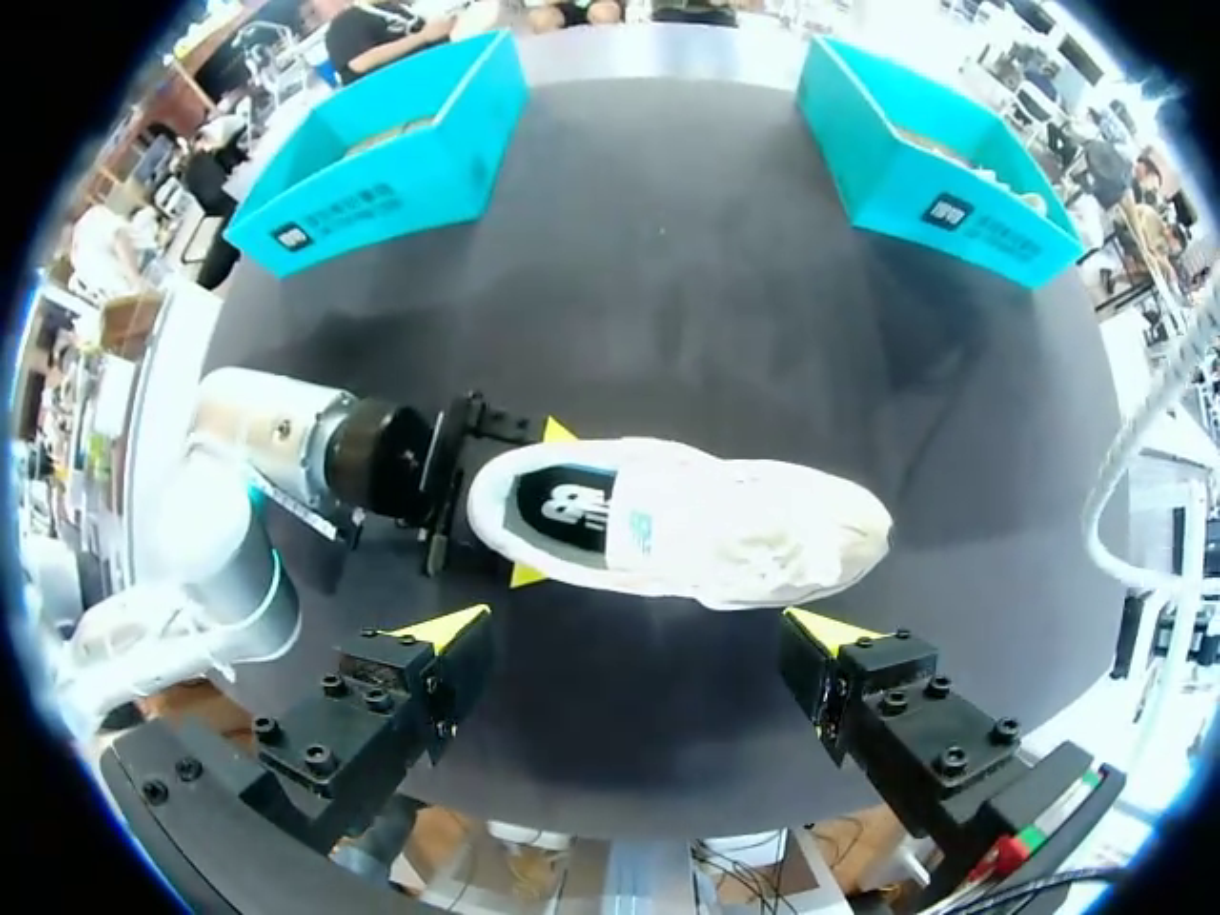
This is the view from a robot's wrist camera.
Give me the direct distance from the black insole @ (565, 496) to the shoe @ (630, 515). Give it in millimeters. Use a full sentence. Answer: Going straight from the black insole @ (565, 496) to the shoe @ (630, 515) covers 64 millimeters.
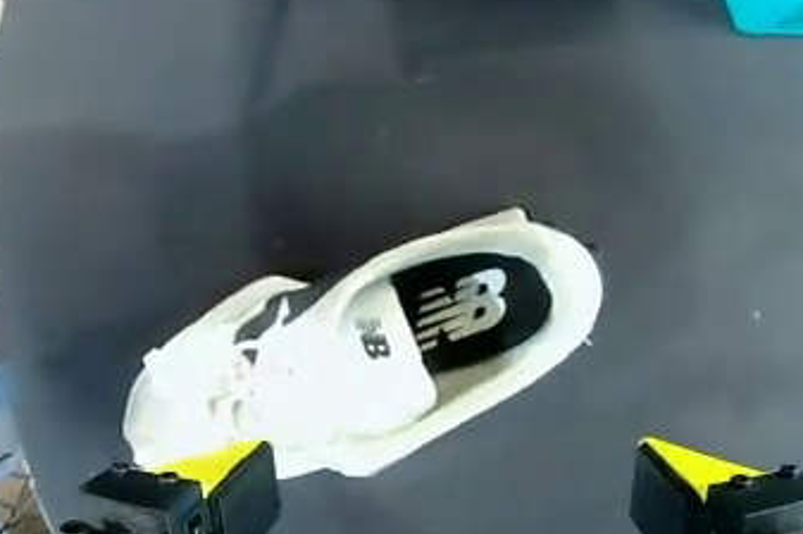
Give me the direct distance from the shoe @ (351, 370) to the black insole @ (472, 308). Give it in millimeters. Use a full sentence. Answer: Going straight from the shoe @ (351, 370) to the black insole @ (472, 308) covers 75 millimeters.
